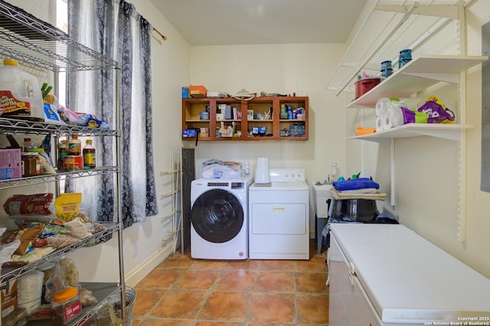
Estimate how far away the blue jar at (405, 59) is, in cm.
121.2
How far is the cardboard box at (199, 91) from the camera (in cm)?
315.4
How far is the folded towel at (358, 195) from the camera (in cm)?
178.5
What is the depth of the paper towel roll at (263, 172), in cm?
305.3
